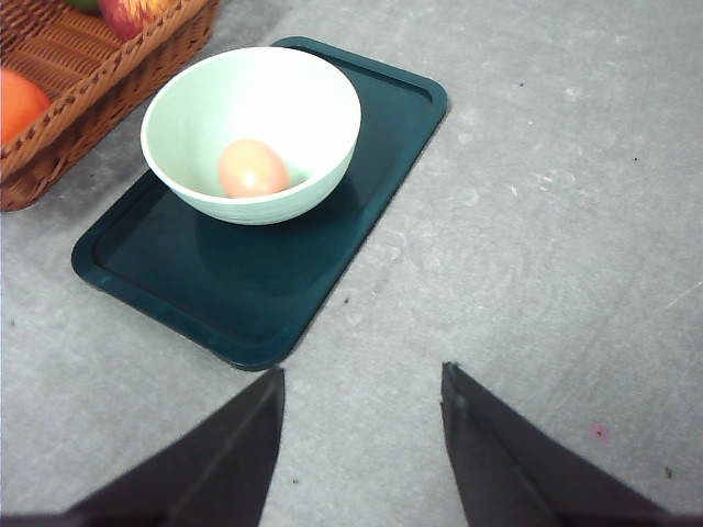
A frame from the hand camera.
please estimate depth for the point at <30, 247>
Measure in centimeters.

33.5 cm

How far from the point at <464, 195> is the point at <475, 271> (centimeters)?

6.1 cm

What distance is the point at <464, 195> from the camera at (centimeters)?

35.1 cm

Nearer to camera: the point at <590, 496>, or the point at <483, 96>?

The point at <590, 496>

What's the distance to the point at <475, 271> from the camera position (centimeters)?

32.0 cm

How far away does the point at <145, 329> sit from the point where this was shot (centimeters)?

30.3 cm

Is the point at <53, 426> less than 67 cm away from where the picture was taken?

Yes

